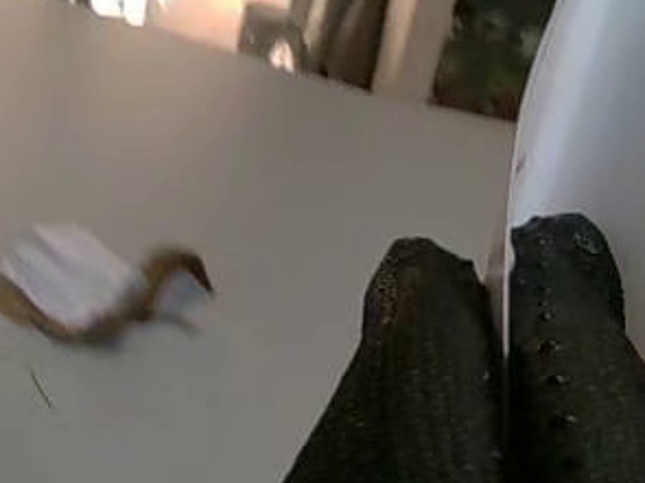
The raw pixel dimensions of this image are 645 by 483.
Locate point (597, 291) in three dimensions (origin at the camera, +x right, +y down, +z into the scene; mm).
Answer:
(26, 5, 80)

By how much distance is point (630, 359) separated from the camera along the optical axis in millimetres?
70

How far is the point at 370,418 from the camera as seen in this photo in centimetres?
6.5

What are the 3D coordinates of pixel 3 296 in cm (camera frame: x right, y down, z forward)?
(-11.7, 2.0, 34.3)

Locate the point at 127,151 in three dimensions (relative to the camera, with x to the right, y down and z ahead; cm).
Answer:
(-10.3, -4.9, 49.1)

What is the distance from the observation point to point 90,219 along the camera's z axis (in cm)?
41.0

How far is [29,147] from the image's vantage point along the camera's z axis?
1.545 ft

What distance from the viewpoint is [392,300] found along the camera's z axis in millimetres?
79

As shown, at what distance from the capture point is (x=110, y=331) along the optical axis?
0.340 metres

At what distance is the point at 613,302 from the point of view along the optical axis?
0.267ft

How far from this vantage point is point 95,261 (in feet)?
1.240

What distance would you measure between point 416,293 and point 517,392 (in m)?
0.013

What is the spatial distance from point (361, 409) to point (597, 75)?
5.5 centimetres

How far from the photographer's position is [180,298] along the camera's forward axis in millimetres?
367

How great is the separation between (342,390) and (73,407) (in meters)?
0.248
